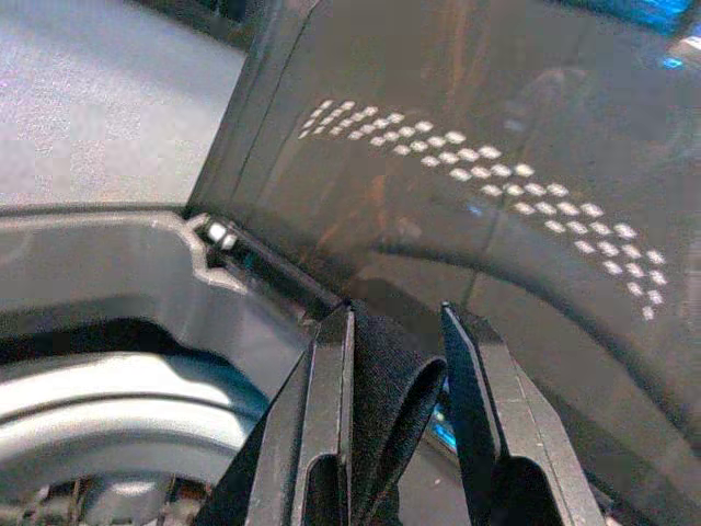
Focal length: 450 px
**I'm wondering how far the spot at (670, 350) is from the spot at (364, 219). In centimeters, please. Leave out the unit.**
18.5

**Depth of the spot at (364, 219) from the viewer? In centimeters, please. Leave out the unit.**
30.3

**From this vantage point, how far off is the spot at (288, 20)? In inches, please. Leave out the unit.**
13.1

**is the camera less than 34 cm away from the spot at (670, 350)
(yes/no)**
yes

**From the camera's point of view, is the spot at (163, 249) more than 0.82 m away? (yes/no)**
no

